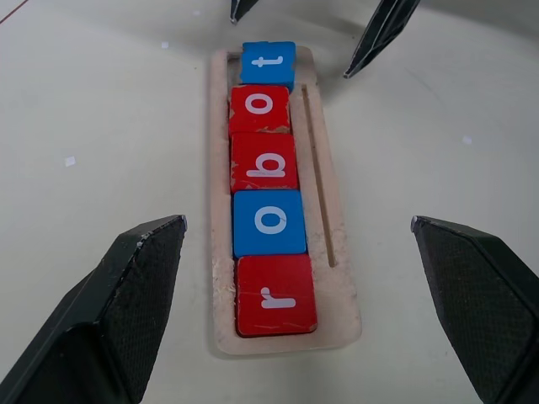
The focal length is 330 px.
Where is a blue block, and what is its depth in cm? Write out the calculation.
Pixel: (268, 216)
Edge pixels: (233, 224), (303, 220)
Apparent size = sqrt((303 - 233)^2 + (224 - 220)^2) = 70 px
Physical size: about 3.0 cm
Depth = focal length * physical size / apparent size = 330 * 3.0 / 70 = 14.1 cm
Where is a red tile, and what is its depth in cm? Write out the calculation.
Pixel: (275, 292)
Edge pixels: (274, 256), (277, 333)
Apparent size = sqrt((277 - 274)^2 + (333 - 256)^2) = 77 px
Physical size: about 3.0 cm
Depth = focal length * physical size / apparent size = 330 * 3.0 / 77 = 12.9 cm
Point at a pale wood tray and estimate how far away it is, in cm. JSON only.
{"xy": [339, 324], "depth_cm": 13.4}
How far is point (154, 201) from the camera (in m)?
0.160
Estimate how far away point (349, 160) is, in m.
0.169
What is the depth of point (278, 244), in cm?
14.0
